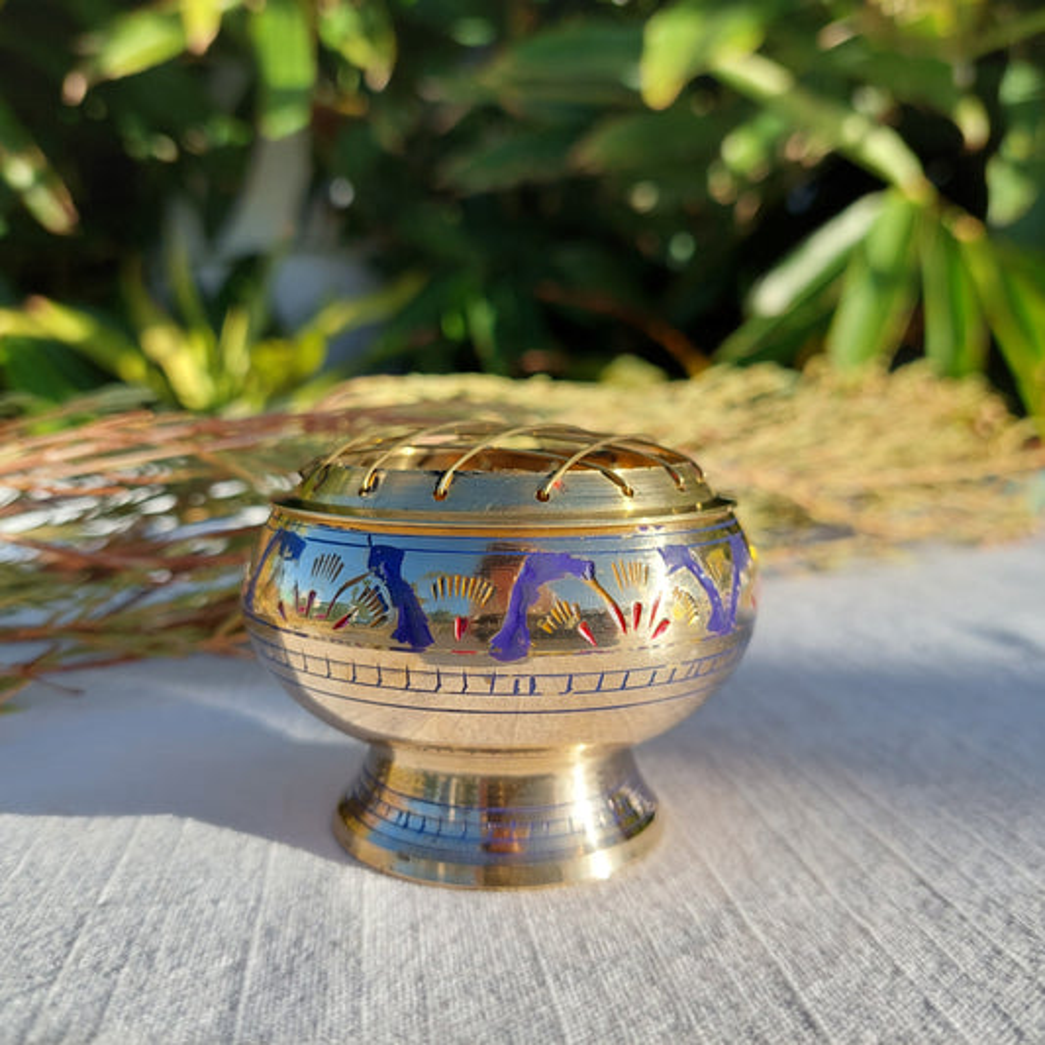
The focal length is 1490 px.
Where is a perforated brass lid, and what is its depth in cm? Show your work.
Location: (502, 477)
Opposite edges: (302, 477), (726, 500)
Size in pixels = sqrt((726 - 302)^2 + (500 - 477)^2) = 425 px
Physical size: about 6.0 cm
Depth = focal length * physical size / size in pixels = 1490 * 6.0 / 425 = 21.0 cm
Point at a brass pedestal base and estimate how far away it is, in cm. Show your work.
Location: (498, 814)
Opposite edges: (334, 818), (655, 814)
Size in pixels = sqrt((655 - 334)^2 + (818 - 814)^2) = 321 px
Physical size: about 4.7 cm
Depth = focal length * physical size / size in pixels = 1490 * 4.7 / 321 = 21.8 cm
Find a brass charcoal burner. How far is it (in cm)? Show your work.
Location: (498, 638)
Opposite edges: (334, 822), (718, 497)
Size in pixels = sqrt((718 - 334)^2 + (822 - 497)^2) = 503 px
Physical size: about 7.1 cm
Depth = focal length * physical size / size in pixels = 1490 * 7.1 / 503 = 21.0 cm
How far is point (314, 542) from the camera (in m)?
0.213
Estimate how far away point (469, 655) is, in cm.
20.2
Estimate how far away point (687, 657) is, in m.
0.212
